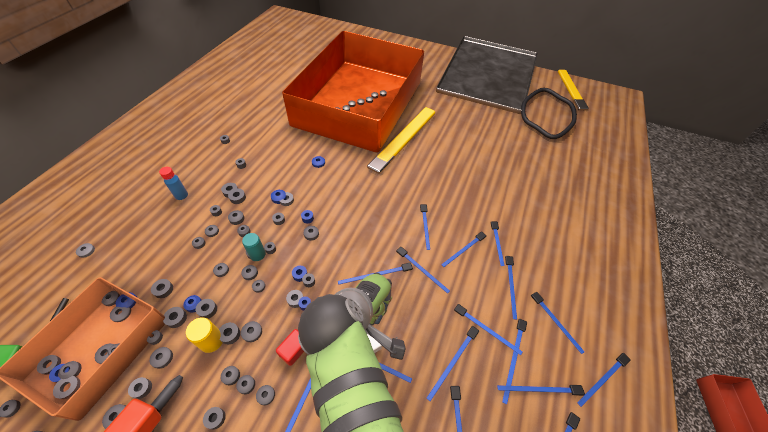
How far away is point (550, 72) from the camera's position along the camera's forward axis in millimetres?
1454

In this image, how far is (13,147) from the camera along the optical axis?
4.004ft

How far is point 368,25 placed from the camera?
2.725 m

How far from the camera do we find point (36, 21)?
1092mm

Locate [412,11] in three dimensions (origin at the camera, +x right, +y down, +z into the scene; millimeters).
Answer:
(205, -1472, 2525)

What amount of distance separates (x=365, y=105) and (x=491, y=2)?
1.637 meters

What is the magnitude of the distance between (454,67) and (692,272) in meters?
1.585

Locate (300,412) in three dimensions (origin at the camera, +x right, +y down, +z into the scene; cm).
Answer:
(-16.2, 38.2, 68.2)

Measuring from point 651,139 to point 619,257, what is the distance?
198.4 cm

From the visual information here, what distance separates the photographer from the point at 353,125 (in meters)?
1.067

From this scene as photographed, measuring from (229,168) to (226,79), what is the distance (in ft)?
1.572

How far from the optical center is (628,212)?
102.1 centimetres

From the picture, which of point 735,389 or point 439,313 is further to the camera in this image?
point 735,389

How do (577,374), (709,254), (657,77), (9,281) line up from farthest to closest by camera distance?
(657,77) → (709,254) → (9,281) → (577,374)

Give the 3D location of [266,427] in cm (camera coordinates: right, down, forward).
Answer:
(-22.3, 40.1, 66.5)

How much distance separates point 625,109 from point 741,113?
168.1 cm

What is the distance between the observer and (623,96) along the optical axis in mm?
1373

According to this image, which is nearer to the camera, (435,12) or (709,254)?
(709,254)

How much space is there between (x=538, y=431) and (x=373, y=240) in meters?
0.540

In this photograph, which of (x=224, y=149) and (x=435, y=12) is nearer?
(x=224, y=149)

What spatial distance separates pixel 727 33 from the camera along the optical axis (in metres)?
1.984

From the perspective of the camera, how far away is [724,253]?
6.060 ft

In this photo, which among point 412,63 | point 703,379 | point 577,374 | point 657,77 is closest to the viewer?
point 577,374
